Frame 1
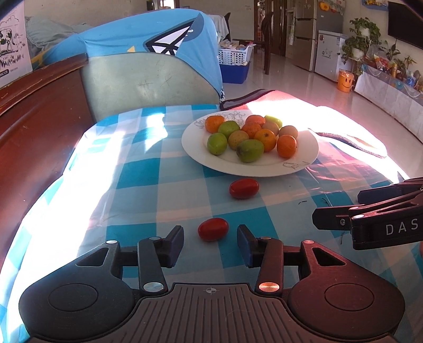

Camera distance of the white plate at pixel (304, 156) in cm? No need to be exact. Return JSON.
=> {"estimate_cm": 24}
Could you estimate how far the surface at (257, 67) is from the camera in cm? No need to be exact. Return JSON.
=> {"estimate_cm": 231}
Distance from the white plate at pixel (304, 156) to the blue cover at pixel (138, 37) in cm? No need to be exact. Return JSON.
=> {"estimate_cm": 39}
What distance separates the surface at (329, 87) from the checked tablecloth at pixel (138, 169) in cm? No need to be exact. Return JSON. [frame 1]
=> {"estimate_cm": 247}
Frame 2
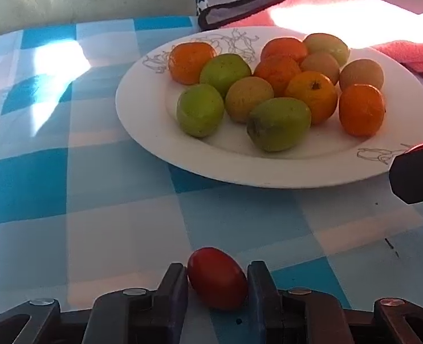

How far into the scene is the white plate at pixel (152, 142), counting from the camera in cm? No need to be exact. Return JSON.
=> {"estimate_cm": 22}
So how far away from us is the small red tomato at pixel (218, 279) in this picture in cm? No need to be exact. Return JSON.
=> {"estimate_cm": 14}
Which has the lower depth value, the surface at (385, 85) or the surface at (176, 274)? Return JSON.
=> {"estimate": "surface at (176, 274)"}
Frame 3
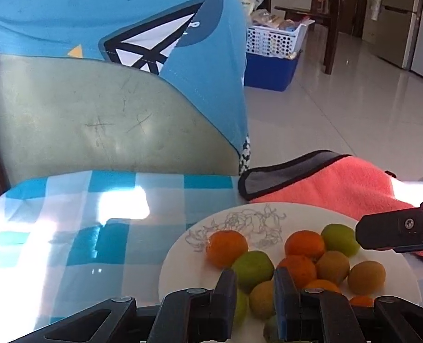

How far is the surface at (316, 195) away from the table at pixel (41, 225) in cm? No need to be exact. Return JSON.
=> {"estimate_cm": 30}
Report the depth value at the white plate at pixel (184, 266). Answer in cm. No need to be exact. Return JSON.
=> {"estimate_cm": 27}
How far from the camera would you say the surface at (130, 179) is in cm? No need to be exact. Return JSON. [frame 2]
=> {"estimate_cm": 22}
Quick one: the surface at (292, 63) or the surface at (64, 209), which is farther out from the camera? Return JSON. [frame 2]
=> {"estimate": "surface at (292, 63)"}
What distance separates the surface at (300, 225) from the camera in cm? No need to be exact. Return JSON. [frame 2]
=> {"estimate_cm": 20}
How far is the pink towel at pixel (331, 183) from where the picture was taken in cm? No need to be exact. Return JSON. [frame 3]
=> {"estimate_cm": 36}
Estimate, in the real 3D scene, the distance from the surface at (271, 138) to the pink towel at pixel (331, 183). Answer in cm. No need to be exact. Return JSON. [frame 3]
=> {"estimate_cm": 96}
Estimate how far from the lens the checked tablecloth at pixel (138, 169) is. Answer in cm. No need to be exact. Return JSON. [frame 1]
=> {"estimate_cm": 26}
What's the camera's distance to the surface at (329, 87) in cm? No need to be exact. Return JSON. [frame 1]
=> {"estimate_cm": 186}
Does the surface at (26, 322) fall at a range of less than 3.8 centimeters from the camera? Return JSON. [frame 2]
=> {"estimate": false}
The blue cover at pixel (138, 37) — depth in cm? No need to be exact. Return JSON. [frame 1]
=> {"estimate_cm": 31}
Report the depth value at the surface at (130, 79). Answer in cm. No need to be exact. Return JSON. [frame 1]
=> {"estimate_cm": 37}
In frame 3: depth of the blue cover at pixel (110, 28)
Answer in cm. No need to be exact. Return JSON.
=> {"estimate_cm": 33}
